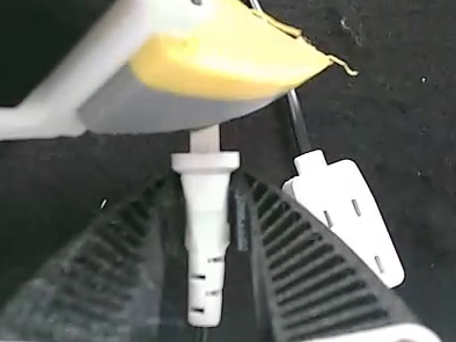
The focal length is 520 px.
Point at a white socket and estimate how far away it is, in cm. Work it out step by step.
Location: (346, 215)
Edge pixels: (298, 157), (394, 245)
Apparent size = √((394 - 298)² + (245 - 157)²) = 130 px
True size ≈ 4.7 cm
Depth = focal length · true size / apparent size = 520 · 4.7 / 130 = 18.8 cm
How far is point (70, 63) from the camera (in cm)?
8.1
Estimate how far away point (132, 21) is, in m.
0.079
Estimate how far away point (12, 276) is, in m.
0.176
